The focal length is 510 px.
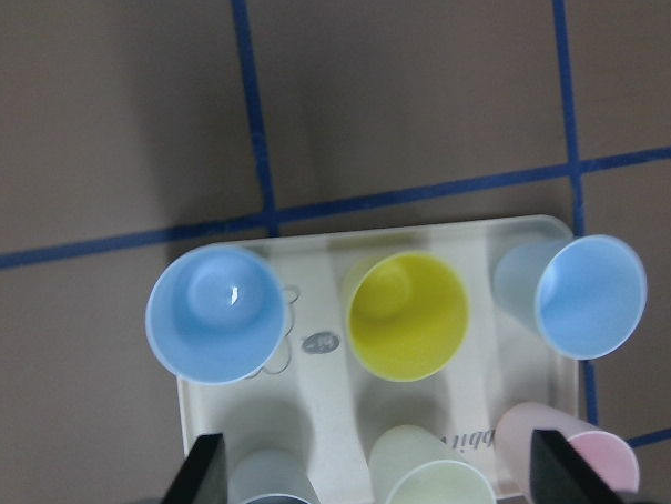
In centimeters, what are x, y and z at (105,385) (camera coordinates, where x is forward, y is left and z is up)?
(35.8, 16.0, -9.3)

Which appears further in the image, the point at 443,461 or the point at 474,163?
the point at 474,163

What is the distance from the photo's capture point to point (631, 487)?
343mm

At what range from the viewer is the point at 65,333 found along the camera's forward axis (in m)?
0.350

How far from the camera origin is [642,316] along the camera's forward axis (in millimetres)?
427

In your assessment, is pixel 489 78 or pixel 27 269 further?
pixel 489 78

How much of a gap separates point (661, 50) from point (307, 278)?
332 millimetres

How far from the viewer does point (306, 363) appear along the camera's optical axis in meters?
0.378

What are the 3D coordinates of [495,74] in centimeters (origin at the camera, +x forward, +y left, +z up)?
(38.5, -11.9, 13.2)

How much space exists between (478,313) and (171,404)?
0.779 feet

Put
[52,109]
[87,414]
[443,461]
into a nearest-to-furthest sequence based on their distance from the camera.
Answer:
[443,461] < [52,109] < [87,414]

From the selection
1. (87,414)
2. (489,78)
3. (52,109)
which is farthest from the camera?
(489,78)

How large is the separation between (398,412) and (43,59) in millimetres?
347

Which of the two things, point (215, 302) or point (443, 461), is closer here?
point (443, 461)

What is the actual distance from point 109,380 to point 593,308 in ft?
1.116

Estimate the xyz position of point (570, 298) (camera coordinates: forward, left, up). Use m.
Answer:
(0.374, -0.171, -0.034)

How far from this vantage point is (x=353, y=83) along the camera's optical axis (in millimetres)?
367

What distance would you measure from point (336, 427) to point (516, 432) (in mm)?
132

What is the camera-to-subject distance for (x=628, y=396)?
1.418 feet

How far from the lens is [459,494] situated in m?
0.331

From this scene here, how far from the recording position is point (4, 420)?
347 mm

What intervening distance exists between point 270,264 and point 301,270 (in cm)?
2.3

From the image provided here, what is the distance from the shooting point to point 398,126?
37.5cm
